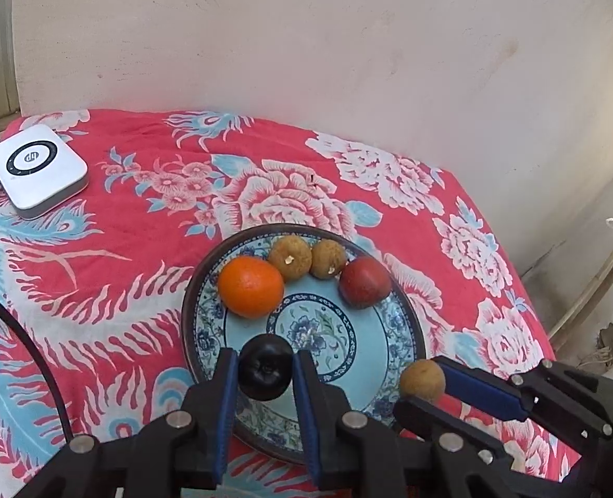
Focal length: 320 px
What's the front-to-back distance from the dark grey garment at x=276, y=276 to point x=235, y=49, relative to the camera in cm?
I can't answer that: there isn't a dark grey garment in the photo.
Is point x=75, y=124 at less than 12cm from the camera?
No.
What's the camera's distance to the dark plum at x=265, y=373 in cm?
11.3cm.
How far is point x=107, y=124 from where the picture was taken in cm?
22.7cm.
